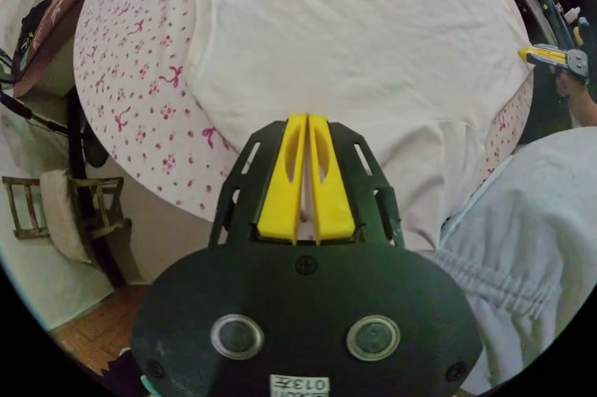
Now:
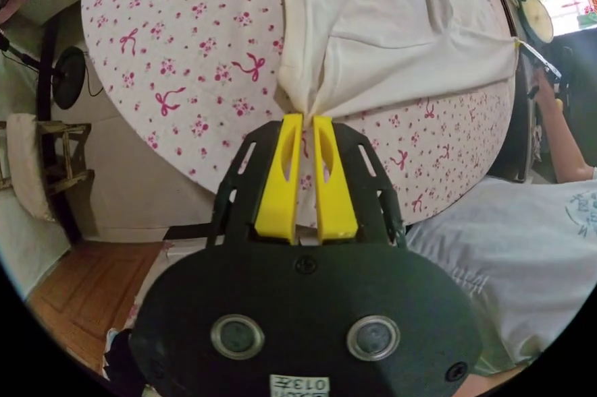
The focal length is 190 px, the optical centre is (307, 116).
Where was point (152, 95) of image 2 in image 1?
[113, 118]
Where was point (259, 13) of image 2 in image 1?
[178, 32]
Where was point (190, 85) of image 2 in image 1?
[134, 104]
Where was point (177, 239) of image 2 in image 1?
hidden
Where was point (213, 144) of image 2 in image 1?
[150, 148]
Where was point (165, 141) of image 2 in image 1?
[122, 152]
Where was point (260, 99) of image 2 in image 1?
[179, 101]
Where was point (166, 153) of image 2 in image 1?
[123, 162]
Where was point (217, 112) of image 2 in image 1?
[151, 120]
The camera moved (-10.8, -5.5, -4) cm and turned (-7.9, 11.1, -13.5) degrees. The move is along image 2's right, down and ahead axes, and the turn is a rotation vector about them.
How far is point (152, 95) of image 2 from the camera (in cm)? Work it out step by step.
In image 1: (113, 118)
Lens distortion: too large to triangulate
Depth ≈ 14.7 cm
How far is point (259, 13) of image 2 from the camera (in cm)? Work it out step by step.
In image 1: (178, 32)
Lens distortion: too large to triangulate
Depth ≈ 17.8 cm
